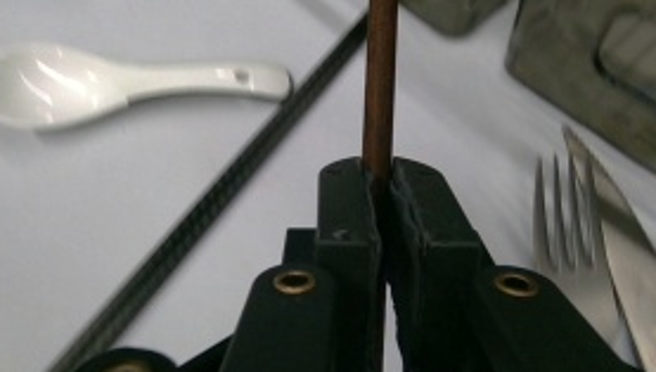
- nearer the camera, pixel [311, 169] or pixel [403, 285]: pixel [403, 285]
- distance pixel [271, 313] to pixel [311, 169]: 14.3 centimetres
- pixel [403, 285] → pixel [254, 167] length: 13.5 centimetres
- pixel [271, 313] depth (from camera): 6.3 centimetres
